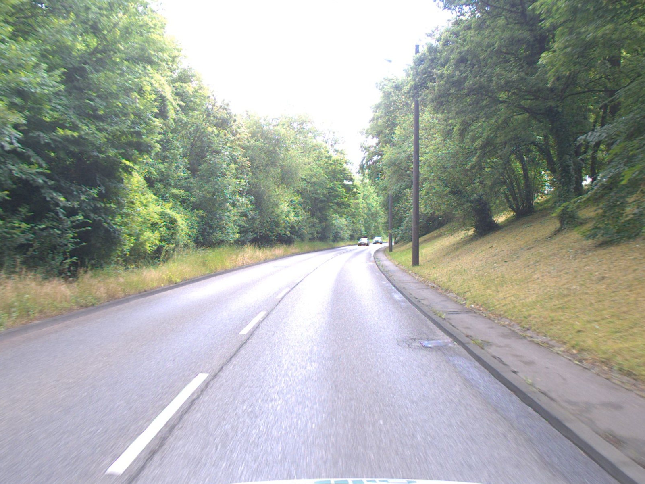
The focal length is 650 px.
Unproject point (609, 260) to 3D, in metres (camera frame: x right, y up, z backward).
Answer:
(5.67, -0.34, -12.79)

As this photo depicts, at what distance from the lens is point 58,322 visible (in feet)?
36.5

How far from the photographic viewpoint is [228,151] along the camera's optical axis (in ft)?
97.3

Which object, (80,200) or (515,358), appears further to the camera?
(80,200)

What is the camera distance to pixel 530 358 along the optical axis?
7.78m

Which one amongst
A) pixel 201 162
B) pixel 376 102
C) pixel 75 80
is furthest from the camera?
pixel 376 102

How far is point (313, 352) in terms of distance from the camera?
8.83 m

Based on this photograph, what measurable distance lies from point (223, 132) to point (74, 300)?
710 inches

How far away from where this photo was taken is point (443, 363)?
26.8 ft

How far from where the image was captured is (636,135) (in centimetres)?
1471

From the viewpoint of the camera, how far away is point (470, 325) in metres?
10.7

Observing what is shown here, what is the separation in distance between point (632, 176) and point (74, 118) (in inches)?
442

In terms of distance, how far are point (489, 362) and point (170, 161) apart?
70.2 ft

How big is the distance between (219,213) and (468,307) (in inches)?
737

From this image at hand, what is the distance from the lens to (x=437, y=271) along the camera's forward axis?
2308cm

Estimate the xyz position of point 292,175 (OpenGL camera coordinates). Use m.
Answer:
(-2.10, 4.51, -46.14)

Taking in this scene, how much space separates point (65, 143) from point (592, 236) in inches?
447

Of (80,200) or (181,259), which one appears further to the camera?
(181,259)

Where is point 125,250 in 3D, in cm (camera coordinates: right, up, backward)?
(-542, -22, -1803)

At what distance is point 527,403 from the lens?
6.09 m

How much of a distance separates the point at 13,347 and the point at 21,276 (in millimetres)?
5002

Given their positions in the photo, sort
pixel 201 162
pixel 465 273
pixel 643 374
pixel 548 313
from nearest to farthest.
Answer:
pixel 643 374, pixel 548 313, pixel 465 273, pixel 201 162

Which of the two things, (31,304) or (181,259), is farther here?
(181,259)
